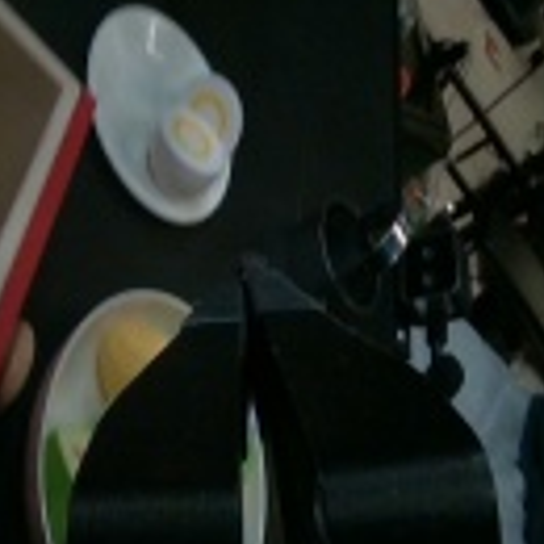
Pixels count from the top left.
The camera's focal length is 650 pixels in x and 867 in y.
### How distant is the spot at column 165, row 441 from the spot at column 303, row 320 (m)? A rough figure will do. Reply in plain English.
From the spot at column 303, row 320 to the spot at column 165, row 441 it is 0.04m.

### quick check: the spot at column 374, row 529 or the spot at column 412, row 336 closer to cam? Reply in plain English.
Weighing the spot at column 374, row 529 against the spot at column 412, row 336 for camera distance, the nearer is the spot at column 374, row 529.

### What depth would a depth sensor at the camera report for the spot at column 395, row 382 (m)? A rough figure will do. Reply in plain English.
The spot at column 395, row 382 appears at a camera distance of 0.09m.

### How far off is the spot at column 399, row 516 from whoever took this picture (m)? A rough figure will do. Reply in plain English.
The spot at column 399, row 516 appears at a camera distance of 0.08m.

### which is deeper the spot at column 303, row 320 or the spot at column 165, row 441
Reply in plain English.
As for the spot at column 303, row 320 and the spot at column 165, row 441, the farther away is the spot at column 303, row 320.

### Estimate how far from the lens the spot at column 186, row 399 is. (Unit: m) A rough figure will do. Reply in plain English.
Seen from the camera, the spot at column 186, row 399 lies at a depth of 0.09m.

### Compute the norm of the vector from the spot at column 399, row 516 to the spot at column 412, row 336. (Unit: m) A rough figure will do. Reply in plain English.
Measured in 3D, the distance from the spot at column 399, row 516 to the spot at column 412, row 336 is 0.46m.

